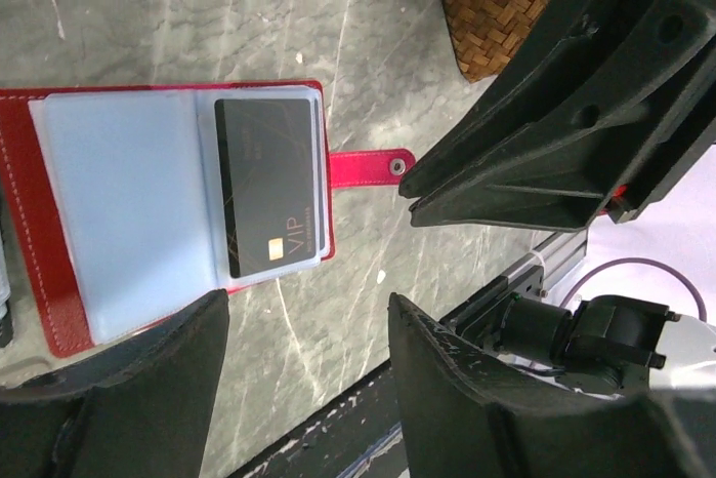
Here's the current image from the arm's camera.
In the image, to move the wicker basket at 491,25 to the dark grey credit card, is the direction down or up? Format: JSON
Answer: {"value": "down"}
Look at the wicker basket at 491,25: is the dark grey credit card to its left or its right in the photo? Format: JSON
Answer: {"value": "left"}
would the gripper's fingertips end up beyond the dark grey credit card after going 5cm forward? Format: JSON
Answer: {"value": false}
